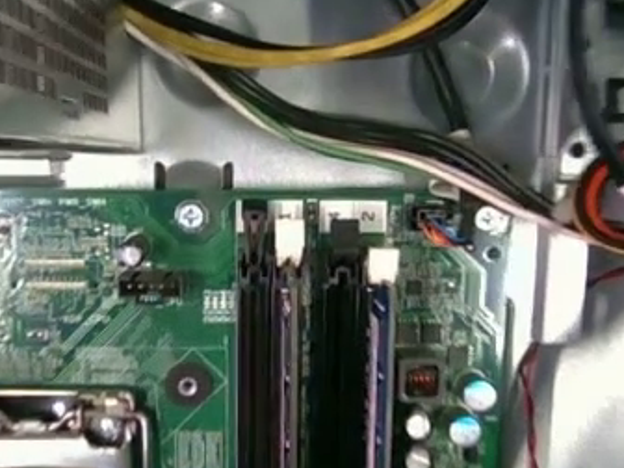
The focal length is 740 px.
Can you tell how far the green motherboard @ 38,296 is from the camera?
7.1 inches
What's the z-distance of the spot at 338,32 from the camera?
7.5 inches
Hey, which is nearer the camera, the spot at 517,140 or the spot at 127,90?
the spot at 127,90
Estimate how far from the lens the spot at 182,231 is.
7.2 inches
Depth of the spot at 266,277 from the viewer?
7.0 inches
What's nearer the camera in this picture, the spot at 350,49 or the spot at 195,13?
the spot at 350,49
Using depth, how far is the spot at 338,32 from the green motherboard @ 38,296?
4.0 inches
